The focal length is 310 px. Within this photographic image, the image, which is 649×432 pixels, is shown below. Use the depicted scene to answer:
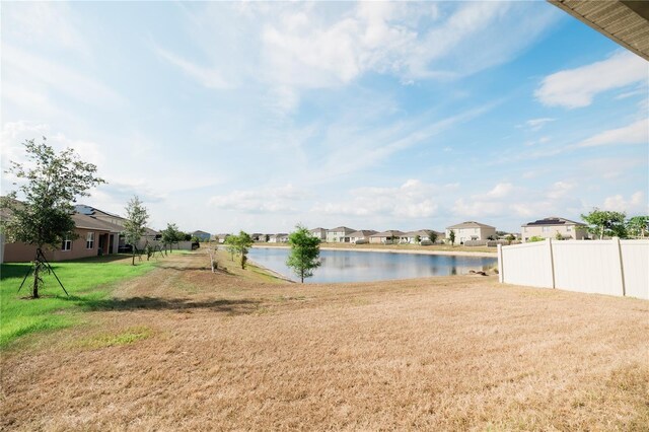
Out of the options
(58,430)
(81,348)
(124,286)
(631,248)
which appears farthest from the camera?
(124,286)

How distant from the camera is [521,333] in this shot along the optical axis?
7.55 meters

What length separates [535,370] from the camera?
526 centimetres

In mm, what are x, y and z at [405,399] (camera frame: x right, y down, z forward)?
(1178, 2674, 4473)

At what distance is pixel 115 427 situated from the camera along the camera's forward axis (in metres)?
3.96

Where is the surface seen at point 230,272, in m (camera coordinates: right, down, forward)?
(-8.16, 4.89, 26.62)

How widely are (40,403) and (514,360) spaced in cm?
795

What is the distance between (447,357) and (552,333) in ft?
11.1

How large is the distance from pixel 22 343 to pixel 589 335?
13.2 metres

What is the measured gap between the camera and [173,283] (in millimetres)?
17391

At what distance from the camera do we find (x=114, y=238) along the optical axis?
4031 centimetres

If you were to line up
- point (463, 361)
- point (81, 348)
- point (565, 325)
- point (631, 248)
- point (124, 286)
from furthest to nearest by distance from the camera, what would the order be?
point (124, 286) → point (631, 248) → point (565, 325) → point (81, 348) → point (463, 361)

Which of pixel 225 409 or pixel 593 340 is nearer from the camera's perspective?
pixel 225 409

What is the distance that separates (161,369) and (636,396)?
748 cm

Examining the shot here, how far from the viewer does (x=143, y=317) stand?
31.6ft

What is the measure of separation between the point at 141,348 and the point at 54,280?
13.2 meters

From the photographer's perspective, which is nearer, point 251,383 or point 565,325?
point 251,383

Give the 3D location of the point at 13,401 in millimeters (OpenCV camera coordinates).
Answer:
(-4775, 2843, 4703)

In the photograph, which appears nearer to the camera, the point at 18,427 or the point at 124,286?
the point at 18,427

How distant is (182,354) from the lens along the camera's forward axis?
646 centimetres

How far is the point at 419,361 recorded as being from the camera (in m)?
5.87

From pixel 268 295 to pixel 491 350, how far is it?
32.5 feet

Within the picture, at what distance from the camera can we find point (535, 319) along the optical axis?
8828mm
